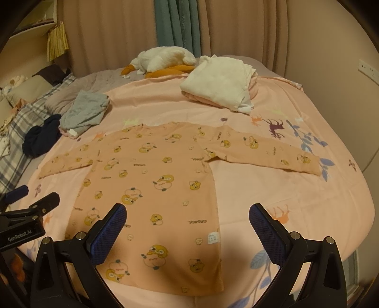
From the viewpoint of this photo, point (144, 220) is 0.260 metres away.
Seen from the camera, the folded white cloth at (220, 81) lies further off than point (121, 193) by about 0.180 metres.
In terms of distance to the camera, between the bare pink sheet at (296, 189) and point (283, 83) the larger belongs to point (283, 83).
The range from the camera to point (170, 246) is 0.224 metres.
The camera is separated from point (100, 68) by 1.059 metres.
